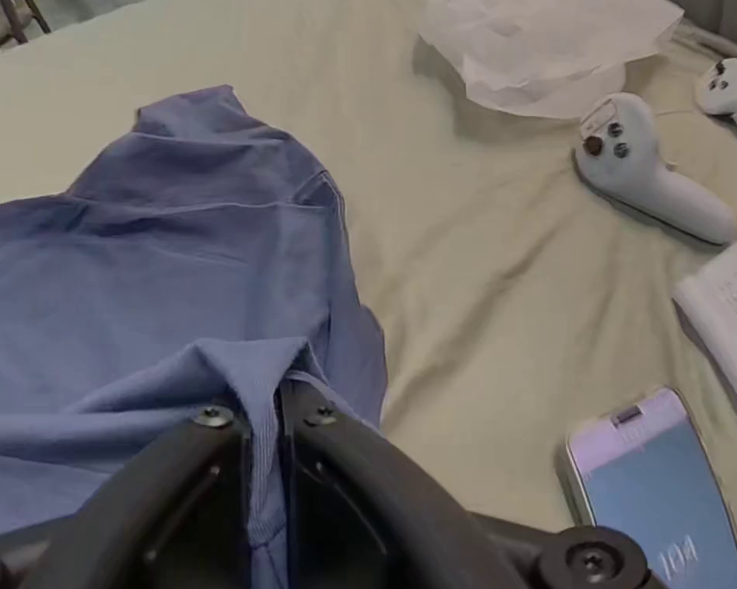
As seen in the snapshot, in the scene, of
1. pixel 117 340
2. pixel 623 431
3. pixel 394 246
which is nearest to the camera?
pixel 623 431

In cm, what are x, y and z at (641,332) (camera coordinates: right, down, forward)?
(15.5, 2.9, 22.6)

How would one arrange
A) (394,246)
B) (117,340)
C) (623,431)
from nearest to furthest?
(623,431) < (117,340) < (394,246)

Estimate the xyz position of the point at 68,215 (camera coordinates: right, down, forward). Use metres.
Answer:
(-0.228, -0.052, 0.280)

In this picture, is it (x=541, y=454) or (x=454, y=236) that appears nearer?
(x=541, y=454)

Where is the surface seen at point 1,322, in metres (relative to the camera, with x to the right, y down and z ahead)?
(-0.235, 0.032, 0.224)

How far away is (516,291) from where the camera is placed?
9.83 inches

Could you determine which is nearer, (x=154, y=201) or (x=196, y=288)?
(x=196, y=288)

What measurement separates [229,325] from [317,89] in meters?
0.270

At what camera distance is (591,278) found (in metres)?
0.250

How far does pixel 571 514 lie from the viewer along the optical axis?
0.180 metres

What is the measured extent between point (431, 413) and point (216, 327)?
11.8 cm

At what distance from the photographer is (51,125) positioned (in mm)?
408

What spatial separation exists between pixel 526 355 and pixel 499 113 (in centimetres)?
21.8

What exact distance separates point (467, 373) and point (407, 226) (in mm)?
105

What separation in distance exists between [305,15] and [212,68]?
0.561 ft

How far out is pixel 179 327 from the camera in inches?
8.87

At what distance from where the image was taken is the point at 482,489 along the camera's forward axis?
191 mm

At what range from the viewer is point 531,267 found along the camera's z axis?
258mm

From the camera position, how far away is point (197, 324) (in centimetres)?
22.6

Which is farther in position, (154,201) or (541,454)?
(154,201)

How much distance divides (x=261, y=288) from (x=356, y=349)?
0.200ft

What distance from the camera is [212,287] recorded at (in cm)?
24.0
